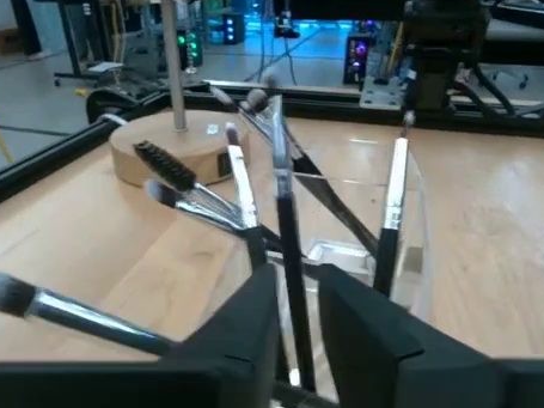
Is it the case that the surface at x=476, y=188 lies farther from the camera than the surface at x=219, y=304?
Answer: yes
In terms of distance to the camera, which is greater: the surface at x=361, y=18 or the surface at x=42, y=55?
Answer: the surface at x=42, y=55
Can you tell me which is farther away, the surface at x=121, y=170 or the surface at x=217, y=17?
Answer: the surface at x=217, y=17
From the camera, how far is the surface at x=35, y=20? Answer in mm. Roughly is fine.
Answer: around 4571mm
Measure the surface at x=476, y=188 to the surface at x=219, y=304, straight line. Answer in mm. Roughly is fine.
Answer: around 259mm
